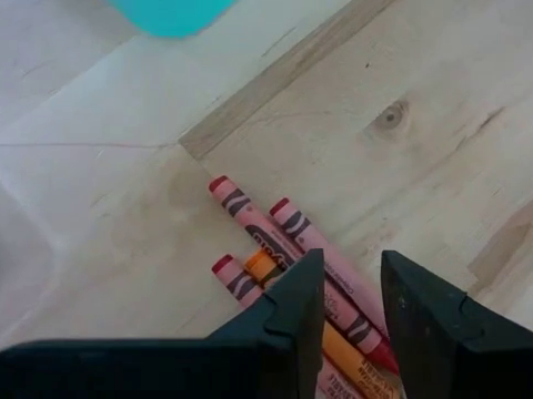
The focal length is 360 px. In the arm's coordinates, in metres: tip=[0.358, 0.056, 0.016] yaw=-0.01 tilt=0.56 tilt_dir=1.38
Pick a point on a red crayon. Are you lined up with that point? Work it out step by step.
Red crayon: pixel (238, 282)
Where the gripper would land: (345, 267)
Error right in the picture ~ -0.037 m
Error up in the picture ~ -0.005 m
Picture right, in the arm's axes = (cos(yaw), sin(yaw)) = (cos(-0.01), sin(-0.01)) = (1.000, -0.010)
Picture up, in the arm's axes = (-sin(yaw), cos(yaw)) = (0.010, 1.000)
Move = error right * picture right + error up * picture up = -0.037 * (1.000, -0.010) + (-0.005) * (0.010, 1.000) = (-0.037, -0.005) m
Goal = tip + move = (0.358, 0.056) + (-0.037, -0.005) = (0.321, 0.051) m
Distance to move = sqrt((-0.037)**2 + (-0.005)**2) = 0.037 m
Lined up (within 0.02 m)? 0.037 >= 0.02, so no
